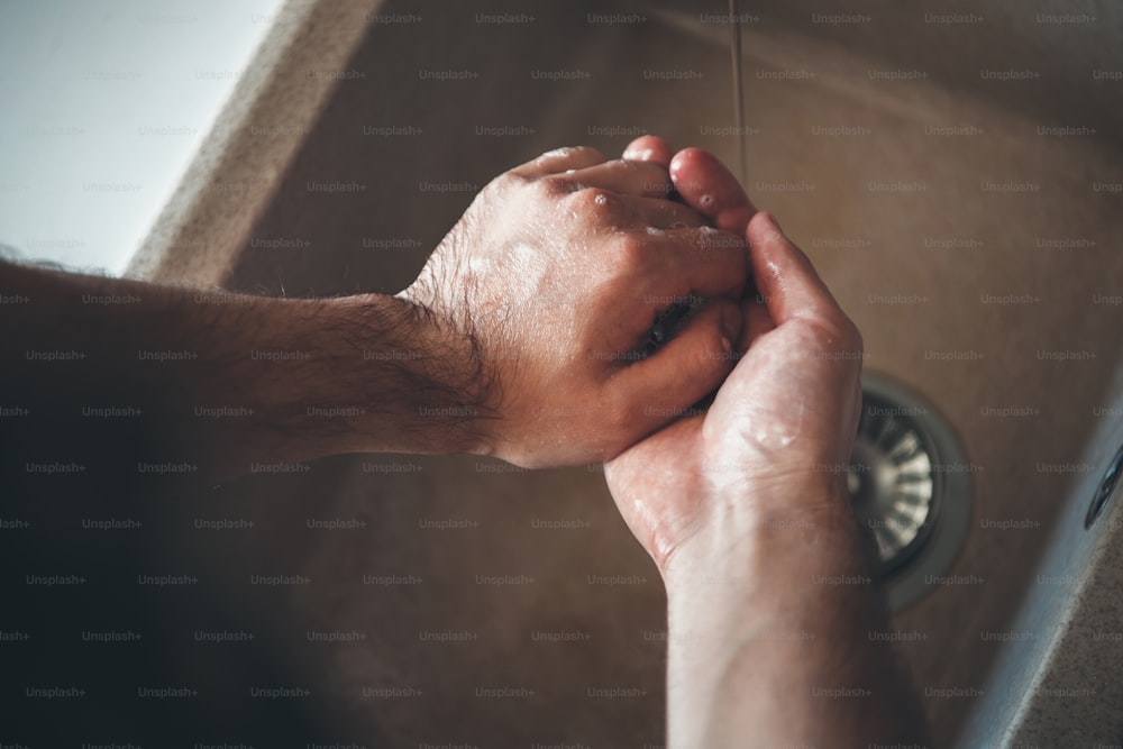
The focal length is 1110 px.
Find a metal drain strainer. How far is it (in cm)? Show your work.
Position in the image: (907, 487)
Edges: (889, 380), (923, 593)
Apparent size = √((923 − 889)² + (593 − 380)²) = 216 px
Physical size ≈ 11.0 cm
Depth = focal length × physical size ÷ apparent size = 1110 × 11.0 ÷ 216 = 56.5 cm
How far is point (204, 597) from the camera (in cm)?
53.4
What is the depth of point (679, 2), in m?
0.654
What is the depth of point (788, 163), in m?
0.645
